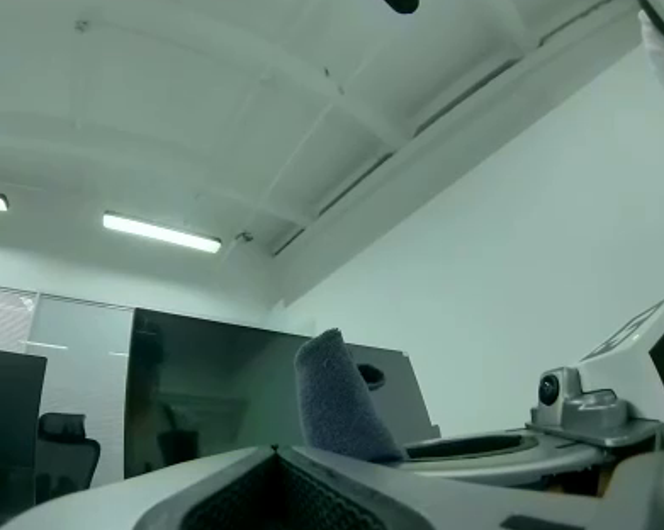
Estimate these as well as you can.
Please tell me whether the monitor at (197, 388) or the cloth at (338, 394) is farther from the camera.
The monitor is deeper.
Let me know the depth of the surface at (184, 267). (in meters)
About 2.937 m from the camera.
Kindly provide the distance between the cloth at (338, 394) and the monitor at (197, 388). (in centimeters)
I get 19.8 cm.
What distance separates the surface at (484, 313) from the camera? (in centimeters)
I'd say 157.9 cm.
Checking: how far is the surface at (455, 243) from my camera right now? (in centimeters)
Roughly 187.8 cm from the viewpoint.
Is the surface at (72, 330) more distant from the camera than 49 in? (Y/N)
Y
